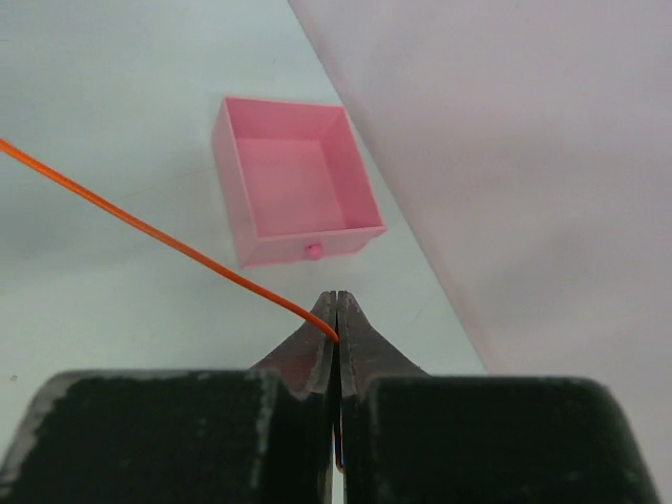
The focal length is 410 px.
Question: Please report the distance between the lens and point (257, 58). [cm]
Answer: 56.3 cm

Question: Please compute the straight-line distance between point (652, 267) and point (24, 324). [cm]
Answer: 54.1 cm

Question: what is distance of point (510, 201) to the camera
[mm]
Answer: 451 mm

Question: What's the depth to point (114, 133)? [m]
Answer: 0.429 m

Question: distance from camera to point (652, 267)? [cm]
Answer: 36.3 cm

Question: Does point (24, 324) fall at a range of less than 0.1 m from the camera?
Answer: no

